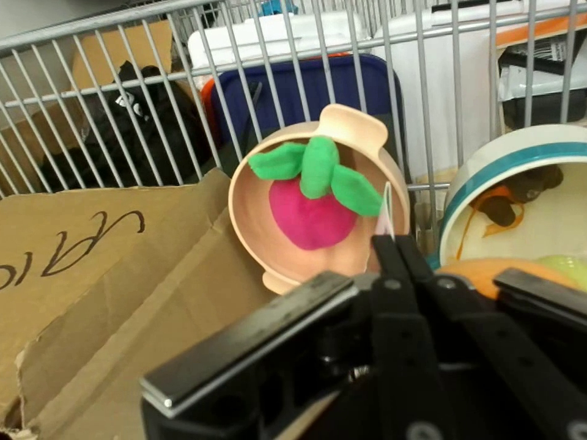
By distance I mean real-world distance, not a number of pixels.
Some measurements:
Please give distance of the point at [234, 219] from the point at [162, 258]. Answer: Somewhere around 2.2 inches.
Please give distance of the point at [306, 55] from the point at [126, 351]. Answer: Somewhere around 8.3 inches.
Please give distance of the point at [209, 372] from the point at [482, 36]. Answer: Somewhere around 25.5 inches.
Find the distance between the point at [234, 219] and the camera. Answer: About 12.1 inches.
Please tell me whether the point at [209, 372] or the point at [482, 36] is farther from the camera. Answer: That's the point at [482, 36].
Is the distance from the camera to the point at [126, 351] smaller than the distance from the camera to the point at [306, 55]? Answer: yep
